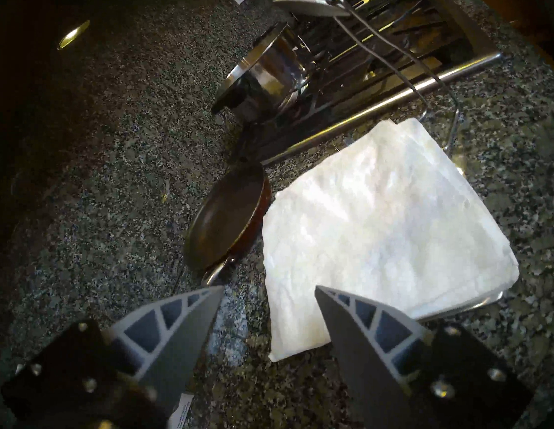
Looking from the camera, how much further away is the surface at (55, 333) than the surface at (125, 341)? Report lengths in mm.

234 millimeters

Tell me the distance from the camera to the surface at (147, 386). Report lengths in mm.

57 millimeters

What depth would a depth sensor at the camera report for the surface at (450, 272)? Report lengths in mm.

126 millimeters

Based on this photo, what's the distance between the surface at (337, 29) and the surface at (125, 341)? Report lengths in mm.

708 millimeters

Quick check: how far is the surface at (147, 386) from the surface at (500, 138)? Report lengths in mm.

286 millimeters

